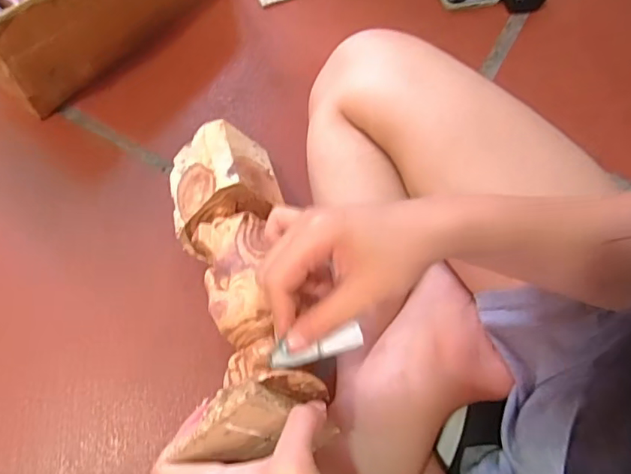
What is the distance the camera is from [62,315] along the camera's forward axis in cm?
51.7

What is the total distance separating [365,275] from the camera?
311mm

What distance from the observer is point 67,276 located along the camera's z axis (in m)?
0.532

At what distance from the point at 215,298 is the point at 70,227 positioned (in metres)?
0.264

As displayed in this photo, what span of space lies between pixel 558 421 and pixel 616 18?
2.015 ft

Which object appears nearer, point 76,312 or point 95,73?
point 76,312

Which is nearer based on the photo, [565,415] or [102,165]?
[565,415]

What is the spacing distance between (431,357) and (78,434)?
1.086 ft

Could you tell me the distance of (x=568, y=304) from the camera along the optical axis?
1.334 feet

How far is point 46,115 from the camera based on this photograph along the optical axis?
58.1 centimetres

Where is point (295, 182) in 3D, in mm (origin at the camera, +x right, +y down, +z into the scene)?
(-26, -62, 593)

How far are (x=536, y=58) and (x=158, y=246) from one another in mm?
531

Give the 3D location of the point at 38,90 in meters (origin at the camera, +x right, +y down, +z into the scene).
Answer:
(-0.307, -0.161, 0.550)

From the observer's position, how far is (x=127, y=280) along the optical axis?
550 mm

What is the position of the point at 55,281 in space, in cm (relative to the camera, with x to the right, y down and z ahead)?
(-27.6, 4.7, 52.7)

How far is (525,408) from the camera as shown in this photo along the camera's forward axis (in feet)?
1.373

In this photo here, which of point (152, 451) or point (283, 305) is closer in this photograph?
point (283, 305)

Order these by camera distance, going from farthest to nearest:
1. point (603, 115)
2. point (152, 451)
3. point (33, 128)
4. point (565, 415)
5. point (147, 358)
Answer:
point (603, 115) → point (33, 128) → point (147, 358) → point (152, 451) → point (565, 415)

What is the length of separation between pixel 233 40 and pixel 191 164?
0.258 m

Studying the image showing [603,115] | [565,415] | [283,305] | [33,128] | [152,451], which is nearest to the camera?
[283,305]

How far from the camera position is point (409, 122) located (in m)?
0.479

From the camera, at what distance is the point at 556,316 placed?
16.05 inches

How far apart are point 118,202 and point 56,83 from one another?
0.494ft
